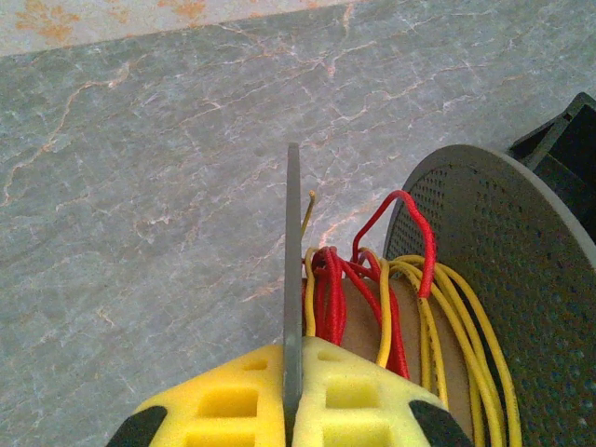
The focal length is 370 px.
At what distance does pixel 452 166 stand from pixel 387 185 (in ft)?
0.862

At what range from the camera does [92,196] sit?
37.4 cm

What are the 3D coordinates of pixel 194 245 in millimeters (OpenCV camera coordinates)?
(-101, 21, 372)

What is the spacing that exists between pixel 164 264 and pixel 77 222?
99mm

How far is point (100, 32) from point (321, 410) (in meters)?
0.467

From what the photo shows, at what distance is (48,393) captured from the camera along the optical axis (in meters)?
0.337

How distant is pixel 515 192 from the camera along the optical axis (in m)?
0.102

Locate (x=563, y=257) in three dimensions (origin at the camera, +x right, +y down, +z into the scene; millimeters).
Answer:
(63, 8, 85)

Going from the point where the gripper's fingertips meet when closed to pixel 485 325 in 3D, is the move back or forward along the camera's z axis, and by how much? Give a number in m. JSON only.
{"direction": "forward", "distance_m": 0.023}

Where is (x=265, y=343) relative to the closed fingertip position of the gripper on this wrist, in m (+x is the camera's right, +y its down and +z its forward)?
(-0.028, 0.082, 0.266)

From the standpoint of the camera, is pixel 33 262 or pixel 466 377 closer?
pixel 466 377

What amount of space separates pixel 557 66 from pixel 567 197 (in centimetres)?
16.8

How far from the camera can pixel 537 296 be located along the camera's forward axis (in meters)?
0.095

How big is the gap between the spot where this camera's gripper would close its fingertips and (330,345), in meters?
0.011

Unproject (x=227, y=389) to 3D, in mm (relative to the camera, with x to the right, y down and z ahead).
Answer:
(-13, 32, 71)

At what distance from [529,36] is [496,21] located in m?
0.044

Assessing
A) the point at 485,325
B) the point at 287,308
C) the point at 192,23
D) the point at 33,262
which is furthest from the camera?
the point at 192,23

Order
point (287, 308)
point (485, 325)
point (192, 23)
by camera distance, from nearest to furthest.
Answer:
point (287, 308), point (485, 325), point (192, 23)

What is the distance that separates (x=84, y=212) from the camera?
1.215 feet

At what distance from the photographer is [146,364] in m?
0.348

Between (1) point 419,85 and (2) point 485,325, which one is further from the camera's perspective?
(1) point 419,85

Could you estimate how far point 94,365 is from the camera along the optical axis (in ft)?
1.129

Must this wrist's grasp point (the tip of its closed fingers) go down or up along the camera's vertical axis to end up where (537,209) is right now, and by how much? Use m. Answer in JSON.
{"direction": "up", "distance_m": 0.039}

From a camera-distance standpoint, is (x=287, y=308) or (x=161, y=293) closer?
(x=287, y=308)

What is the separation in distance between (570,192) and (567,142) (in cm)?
5.9

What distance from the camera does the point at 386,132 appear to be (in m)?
0.411

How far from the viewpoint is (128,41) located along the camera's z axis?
41.1 cm
